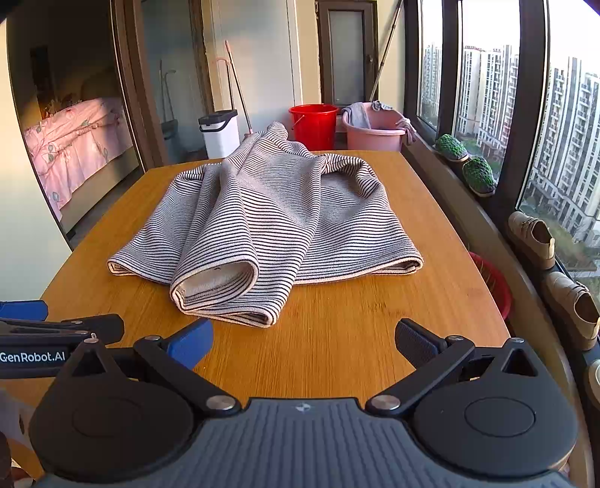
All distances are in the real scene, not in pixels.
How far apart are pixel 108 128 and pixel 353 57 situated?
5.783 feet

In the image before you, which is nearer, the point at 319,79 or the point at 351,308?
the point at 351,308

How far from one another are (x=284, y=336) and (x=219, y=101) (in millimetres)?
2104

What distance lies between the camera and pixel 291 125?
6.408 ft

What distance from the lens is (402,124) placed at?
1468mm

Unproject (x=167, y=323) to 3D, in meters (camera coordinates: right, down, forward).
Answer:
(-0.126, 0.063, 0.226)

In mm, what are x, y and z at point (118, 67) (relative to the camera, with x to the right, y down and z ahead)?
(-893, -894, 870)

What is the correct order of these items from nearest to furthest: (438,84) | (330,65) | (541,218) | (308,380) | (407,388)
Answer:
(407,388), (308,380), (541,218), (438,84), (330,65)

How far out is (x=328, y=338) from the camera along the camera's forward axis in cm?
20.8

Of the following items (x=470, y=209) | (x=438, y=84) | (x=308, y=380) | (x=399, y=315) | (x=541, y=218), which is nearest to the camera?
(x=308, y=380)

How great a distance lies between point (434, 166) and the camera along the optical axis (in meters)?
1.264

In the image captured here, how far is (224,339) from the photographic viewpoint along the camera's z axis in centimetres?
21.4

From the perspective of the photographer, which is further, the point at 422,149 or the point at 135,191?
the point at 422,149

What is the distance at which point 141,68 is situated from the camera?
0.941m

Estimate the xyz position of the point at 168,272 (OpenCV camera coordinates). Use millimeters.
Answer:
(-144, 19, 268)

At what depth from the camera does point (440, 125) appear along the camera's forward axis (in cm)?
126.7

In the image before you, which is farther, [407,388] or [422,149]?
[422,149]

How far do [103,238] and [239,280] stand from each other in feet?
0.926

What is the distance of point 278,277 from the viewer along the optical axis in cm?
23.4

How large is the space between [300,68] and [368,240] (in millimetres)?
1944

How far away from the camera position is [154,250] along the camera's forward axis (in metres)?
0.290

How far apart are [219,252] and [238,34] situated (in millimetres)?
2056

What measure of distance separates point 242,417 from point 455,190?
1.254 m
